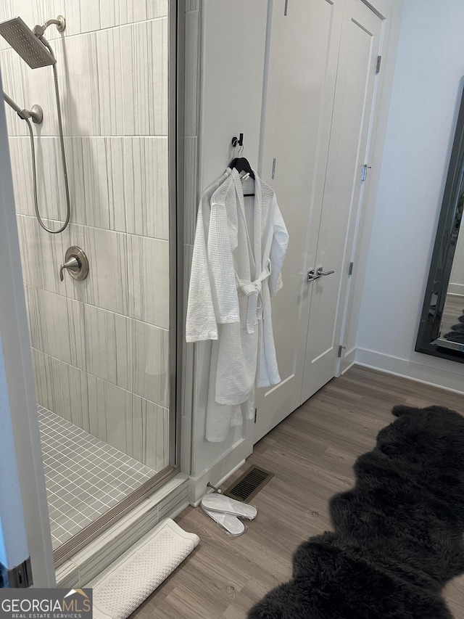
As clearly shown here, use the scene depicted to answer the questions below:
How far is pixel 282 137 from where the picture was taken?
2023 millimetres

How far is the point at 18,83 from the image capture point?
6.54 ft

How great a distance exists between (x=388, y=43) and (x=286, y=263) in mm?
1689

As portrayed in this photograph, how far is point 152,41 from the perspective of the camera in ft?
4.99

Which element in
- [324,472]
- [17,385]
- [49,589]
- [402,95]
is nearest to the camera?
[17,385]

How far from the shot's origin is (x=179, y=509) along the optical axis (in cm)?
194

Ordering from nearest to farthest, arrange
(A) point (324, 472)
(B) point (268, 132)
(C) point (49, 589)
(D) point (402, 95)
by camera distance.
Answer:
(C) point (49, 589) < (B) point (268, 132) < (A) point (324, 472) < (D) point (402, 95)

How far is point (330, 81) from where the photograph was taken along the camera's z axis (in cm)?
229

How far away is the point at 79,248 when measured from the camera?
203 centimetres

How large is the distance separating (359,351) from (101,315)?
90.2 inches

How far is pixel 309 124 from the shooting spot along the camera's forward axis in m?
2.21

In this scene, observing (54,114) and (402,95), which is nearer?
(54,114)

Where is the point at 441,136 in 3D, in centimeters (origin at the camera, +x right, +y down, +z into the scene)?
(140, -115, 294)

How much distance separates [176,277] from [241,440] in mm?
965

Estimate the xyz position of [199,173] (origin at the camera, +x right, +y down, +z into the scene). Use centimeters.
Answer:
(-12, -49, 158)

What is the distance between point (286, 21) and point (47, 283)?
162 centimetres

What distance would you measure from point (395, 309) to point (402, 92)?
4.99 feet

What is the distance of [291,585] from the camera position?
5.24 ft

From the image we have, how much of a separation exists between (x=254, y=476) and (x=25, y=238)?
1648 mm

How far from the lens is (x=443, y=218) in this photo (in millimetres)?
2996

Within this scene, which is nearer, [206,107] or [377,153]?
[206,107]

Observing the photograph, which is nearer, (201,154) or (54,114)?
(201,154)

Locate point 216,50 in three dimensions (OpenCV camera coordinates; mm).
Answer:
(-53, -881, 1502)
